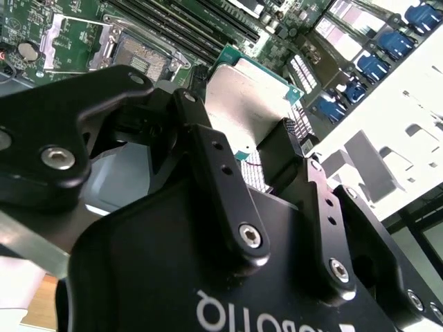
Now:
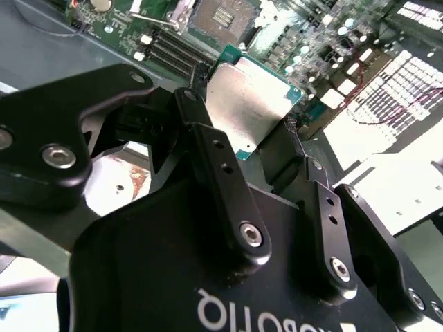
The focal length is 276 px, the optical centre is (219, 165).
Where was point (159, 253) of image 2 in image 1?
on the gripper
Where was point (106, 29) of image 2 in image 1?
[37, 74]
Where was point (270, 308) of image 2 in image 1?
on the gripper
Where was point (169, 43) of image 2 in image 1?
hidden
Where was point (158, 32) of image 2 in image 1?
hidden
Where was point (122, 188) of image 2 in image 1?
hidden
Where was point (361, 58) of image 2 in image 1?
hidden
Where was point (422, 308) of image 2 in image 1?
on the gripper
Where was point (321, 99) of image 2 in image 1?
hidden
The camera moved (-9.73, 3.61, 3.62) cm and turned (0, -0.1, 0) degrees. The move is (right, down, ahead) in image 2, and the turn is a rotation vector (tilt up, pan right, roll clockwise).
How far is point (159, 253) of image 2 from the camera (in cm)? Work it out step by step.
In image 1: it moves with the camera, so can't triangulate
Depth by eye ≈ 6.2 cm
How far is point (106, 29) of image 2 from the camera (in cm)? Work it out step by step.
In image 1: (37, 74)
Lens distortion: small
Corrected for the turn = (37, 74) rotated by (0, 0.1, 0) degrees = (38, 74)
Shift in x = 38 − 106 = -68 px
Pixels from centre = 38 − 219 = -181 px
Depth = (focal length × move right − pixels from centre × move ahead) / shift = (276 × (-9.73) − (-181) × 3.62) / (-68) = (-2685.48 − (-655.22)) / (-68) = -2030.26 / (-68) = 29.9 cm
